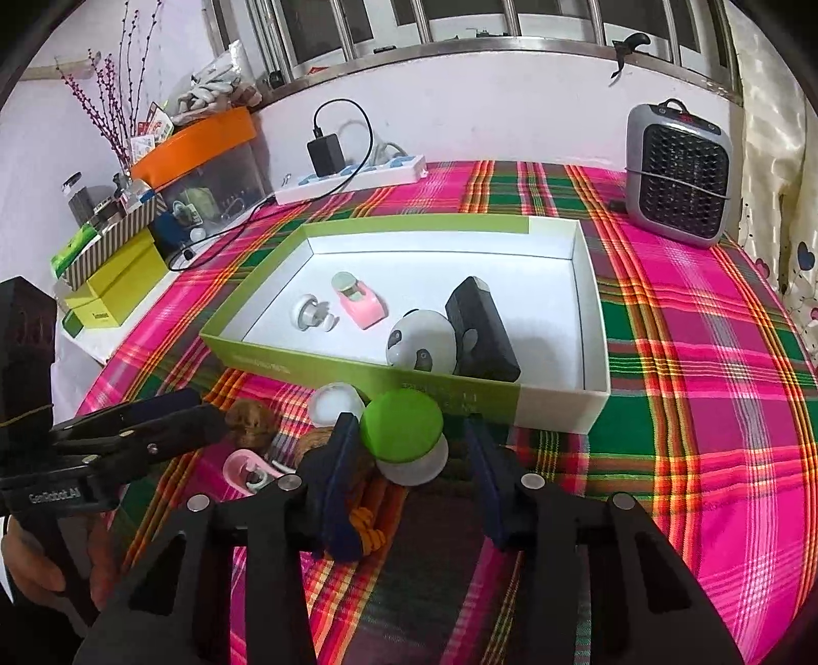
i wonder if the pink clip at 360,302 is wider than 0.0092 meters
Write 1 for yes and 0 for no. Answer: 1
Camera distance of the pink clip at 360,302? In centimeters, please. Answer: About 19.3 centimeters
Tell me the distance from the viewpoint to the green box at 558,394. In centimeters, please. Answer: About 11.1 centimeters
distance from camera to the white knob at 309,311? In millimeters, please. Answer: About 205 millimeters
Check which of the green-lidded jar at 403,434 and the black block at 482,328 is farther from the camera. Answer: The black block
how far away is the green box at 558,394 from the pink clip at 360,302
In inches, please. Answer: About 5.0 inches
